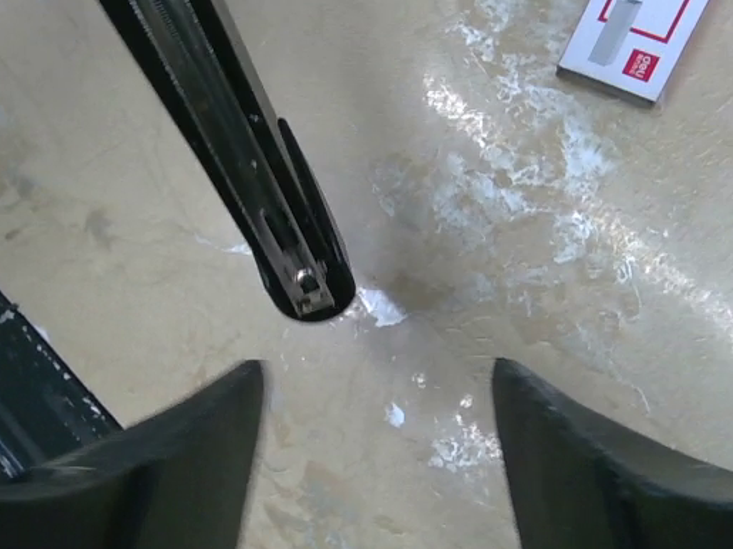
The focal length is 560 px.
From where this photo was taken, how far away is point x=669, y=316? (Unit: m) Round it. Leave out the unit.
0.21
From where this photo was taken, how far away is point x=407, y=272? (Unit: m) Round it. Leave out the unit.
0.24
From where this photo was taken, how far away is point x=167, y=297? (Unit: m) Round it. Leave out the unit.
0.28
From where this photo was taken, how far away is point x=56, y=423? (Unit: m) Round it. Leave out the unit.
0.30
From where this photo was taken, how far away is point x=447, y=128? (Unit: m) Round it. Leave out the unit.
0.24
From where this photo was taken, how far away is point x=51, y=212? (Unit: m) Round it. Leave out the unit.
0.31
